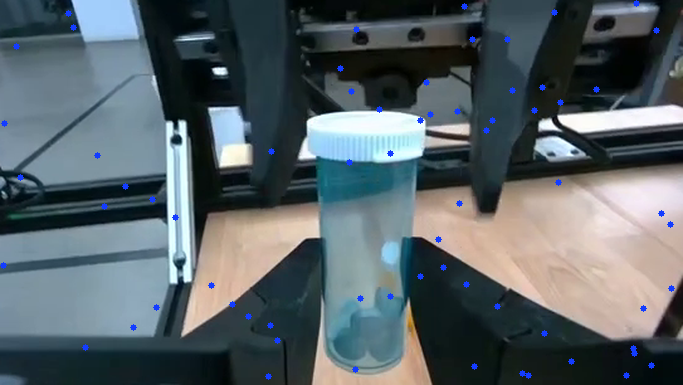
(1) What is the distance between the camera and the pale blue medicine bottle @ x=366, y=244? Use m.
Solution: 0.090 m.
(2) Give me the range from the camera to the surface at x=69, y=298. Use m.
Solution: 1.489 m.
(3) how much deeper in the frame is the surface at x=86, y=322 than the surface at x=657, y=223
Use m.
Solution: 0.984 m.
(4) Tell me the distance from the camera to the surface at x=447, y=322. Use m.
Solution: 0.078 m.
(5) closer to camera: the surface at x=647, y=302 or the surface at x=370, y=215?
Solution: The surface at x=370, y=215.
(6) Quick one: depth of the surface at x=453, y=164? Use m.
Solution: 0.473 m.
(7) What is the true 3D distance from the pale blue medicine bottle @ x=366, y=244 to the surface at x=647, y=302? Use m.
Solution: 0.326 m.
